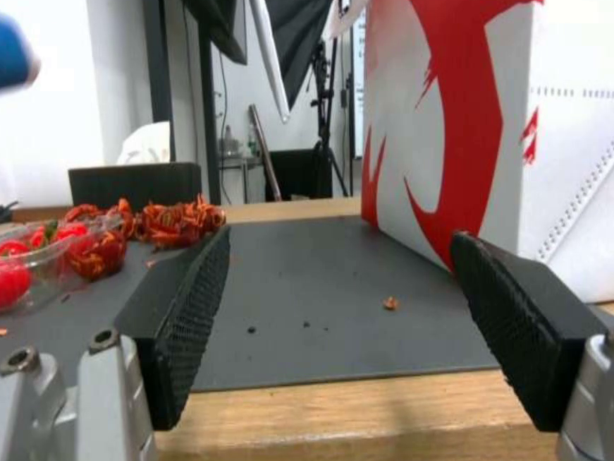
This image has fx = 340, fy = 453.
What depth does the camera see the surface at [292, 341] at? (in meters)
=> Looks like 0.178 m.
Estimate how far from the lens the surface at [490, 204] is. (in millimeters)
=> The camera is 212 mm from the surface at [490, 204].
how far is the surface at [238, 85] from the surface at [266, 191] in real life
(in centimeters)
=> Straight line: 66.9 cm.
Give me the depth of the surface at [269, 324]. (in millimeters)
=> Estimated at 201 mm.
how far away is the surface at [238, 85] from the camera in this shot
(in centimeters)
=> That's 267.1 cm.
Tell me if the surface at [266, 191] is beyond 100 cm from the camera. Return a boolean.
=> true
